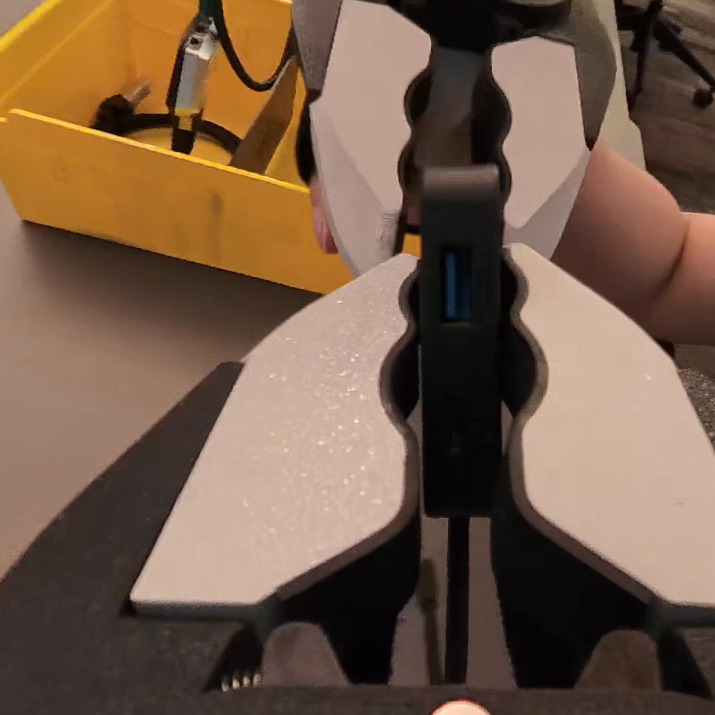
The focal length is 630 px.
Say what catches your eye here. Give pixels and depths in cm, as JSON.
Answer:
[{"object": "black switch", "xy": [459, 362], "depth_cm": 10.8}, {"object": "yellow bin", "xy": [123, 175], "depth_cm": 39.7}]

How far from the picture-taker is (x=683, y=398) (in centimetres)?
8.3

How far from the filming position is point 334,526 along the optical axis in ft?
0.24

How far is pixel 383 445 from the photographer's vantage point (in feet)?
0.27

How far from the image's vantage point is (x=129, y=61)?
1.780ft

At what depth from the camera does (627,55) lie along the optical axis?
2.23 metres

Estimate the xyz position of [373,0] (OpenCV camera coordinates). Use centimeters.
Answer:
(0.7, -10.4, 17.5)

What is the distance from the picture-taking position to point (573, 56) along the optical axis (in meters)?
0.17

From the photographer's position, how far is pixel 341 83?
158 millimetres

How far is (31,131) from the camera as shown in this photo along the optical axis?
0.38m
